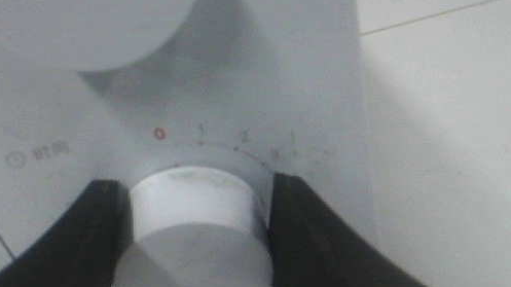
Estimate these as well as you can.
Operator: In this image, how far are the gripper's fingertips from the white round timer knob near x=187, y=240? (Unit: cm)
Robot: 1.4
